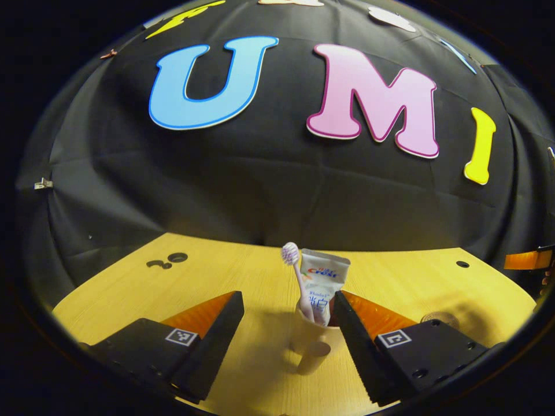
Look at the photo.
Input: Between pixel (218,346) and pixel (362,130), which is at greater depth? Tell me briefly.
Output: pixel (362,130)
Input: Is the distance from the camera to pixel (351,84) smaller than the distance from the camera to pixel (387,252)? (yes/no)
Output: yes
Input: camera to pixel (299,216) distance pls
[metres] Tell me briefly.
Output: 0.433 meters, roughly.
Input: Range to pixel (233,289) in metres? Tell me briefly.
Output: Pixel (233,289) sits about 0.306 meters away.
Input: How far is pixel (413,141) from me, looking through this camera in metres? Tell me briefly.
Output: Its depth is about 0.328 meters.
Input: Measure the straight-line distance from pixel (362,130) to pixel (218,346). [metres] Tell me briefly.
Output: Approximately 0.443 meters.
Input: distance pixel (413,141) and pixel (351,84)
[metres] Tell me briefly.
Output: Close to 0.210 meters.
